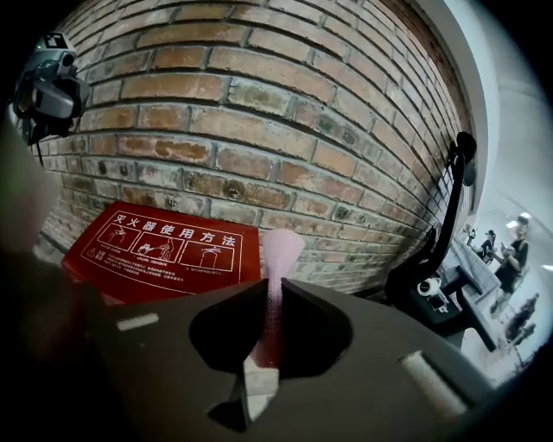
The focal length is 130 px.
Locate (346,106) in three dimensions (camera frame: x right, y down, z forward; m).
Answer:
(0.143, -0.226, 0.202)

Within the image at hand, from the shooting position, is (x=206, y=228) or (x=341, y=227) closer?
(x=206, y=228)

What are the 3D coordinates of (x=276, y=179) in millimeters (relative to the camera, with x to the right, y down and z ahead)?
(-1, -77, 267)

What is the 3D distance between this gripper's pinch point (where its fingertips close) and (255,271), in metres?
0.107

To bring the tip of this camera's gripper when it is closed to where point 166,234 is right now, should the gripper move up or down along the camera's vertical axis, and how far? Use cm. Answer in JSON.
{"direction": "up", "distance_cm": 2.1}

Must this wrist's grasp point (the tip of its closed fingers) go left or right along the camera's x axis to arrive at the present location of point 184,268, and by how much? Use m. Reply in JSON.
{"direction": "left", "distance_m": 0.128}

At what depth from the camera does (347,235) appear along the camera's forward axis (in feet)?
1.303

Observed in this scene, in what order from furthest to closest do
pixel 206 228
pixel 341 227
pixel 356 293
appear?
1. pixel 356 293
2. pixel 341 227
3. pixel 206 228

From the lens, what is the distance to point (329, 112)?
0.207 meters

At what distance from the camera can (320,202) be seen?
1.028ft

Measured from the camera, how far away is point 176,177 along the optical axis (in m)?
0.226

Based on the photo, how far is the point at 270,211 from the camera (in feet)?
0.998

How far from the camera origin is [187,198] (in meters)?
0.254

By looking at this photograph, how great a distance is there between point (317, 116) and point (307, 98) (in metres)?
0.038

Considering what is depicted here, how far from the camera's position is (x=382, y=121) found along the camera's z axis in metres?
0.220

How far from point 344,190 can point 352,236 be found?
191mm

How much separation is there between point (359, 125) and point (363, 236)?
35.7 cm

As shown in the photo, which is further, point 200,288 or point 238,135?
point 238,135

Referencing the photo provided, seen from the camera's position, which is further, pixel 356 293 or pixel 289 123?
pixel 356 293

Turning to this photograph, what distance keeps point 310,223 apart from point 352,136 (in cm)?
23.3

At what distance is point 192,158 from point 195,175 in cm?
3.5

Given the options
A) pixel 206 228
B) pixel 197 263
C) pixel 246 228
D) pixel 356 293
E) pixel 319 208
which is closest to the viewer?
pixel 197 263

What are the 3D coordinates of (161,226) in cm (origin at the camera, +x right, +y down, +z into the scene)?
(-21.8, 1.9, 19.9)

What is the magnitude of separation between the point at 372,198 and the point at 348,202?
0.298 ft

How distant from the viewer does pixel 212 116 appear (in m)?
0.184

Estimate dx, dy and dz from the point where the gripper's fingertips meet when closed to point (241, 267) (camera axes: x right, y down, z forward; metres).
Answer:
(-0.050, 0.030, 0.094)

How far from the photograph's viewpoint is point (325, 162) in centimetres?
26.2
